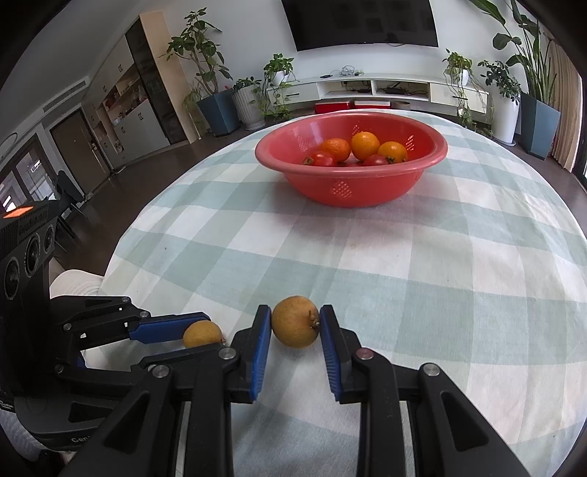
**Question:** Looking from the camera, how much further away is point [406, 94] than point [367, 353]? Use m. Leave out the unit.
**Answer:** 1.33

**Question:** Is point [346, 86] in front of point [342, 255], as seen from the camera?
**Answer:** no

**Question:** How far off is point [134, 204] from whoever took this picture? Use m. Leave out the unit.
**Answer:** 1.81

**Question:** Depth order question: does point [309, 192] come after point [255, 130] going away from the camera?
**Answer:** no

